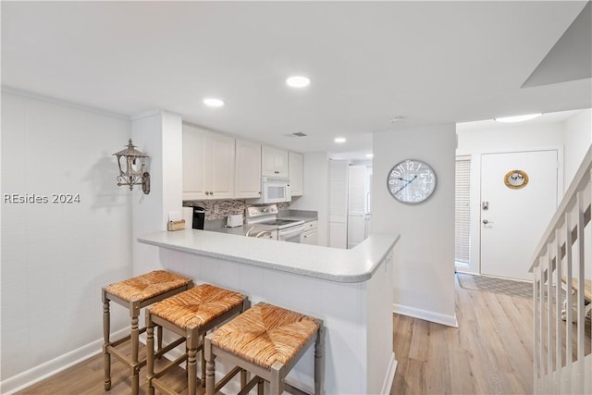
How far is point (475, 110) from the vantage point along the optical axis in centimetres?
220

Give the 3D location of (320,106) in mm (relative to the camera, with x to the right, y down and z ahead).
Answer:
(209, -774, 2129)

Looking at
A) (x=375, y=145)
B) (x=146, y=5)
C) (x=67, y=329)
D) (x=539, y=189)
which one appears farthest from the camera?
(x=539, y=189)

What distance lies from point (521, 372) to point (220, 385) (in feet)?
7.43

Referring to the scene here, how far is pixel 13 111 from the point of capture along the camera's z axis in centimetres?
175

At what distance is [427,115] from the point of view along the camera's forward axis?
2.33 m

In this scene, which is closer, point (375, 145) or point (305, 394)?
point (305, 394)

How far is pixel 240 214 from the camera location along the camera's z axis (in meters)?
3.85

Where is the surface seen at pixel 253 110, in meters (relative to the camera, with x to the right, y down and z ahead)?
(-0.38, -0.78, 2.23)

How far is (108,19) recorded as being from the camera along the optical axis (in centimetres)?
104

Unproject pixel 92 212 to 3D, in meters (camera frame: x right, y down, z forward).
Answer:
(-1.76, 0.13, 2.16)

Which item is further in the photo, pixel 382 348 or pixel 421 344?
pixel 421 344

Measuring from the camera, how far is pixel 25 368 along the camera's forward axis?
1.82 m

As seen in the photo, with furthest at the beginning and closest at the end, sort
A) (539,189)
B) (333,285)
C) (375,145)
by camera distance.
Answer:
(539,189) > (375,145) > (333,285)

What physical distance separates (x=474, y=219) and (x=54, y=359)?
5.39 meters

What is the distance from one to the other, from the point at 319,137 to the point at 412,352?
2569mm

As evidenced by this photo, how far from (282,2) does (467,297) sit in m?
3.97

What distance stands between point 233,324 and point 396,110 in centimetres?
208

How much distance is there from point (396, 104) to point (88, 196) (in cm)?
271

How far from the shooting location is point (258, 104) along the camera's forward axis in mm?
2062

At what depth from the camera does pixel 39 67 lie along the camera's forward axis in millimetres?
1437

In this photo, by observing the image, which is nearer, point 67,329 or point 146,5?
point 146,5

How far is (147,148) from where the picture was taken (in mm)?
2291
